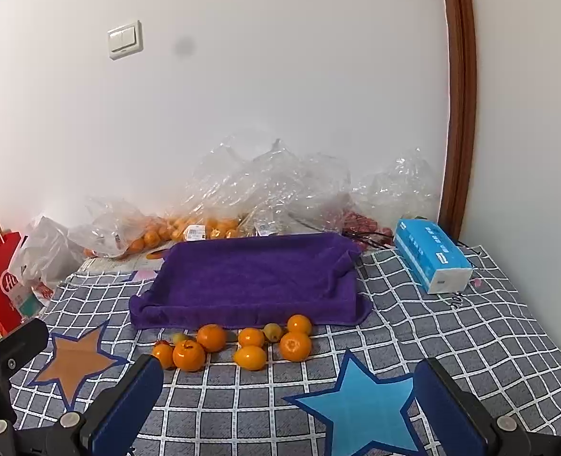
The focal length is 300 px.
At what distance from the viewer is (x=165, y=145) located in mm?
663

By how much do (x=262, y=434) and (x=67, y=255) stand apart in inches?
28.07

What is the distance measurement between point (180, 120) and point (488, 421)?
726 millimetres

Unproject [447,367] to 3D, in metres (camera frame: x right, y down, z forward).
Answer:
(0.217, 0.172, 0.304)

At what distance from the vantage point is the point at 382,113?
2.118ft

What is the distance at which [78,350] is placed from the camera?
1.218 ft

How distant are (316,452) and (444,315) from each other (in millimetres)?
280

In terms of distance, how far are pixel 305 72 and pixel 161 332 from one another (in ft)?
1.97

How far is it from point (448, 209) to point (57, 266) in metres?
1.07

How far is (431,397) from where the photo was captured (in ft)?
0.28

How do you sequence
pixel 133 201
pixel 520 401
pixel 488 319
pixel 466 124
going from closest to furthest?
pixel 520 401 < pixel 488 319 < pixel 466 124 < pixel 133 201

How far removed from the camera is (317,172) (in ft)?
1.86

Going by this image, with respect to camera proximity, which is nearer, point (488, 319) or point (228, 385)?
point (228, 385)

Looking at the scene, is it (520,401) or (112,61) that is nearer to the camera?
(520,401)

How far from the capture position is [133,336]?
398 mm

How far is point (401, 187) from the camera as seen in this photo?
62.5 centimetres

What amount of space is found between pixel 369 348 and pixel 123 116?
723 mm

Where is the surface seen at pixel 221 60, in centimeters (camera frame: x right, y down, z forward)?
(-13.3, -38.6, 58.7)

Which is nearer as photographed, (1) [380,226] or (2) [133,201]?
(1) [380,226]

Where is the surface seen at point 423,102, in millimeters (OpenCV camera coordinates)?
(348, -326, 630)

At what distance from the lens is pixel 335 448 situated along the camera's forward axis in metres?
0.24

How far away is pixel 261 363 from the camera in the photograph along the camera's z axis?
339 mm

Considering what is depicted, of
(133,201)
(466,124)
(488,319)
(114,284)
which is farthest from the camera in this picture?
(133,201)
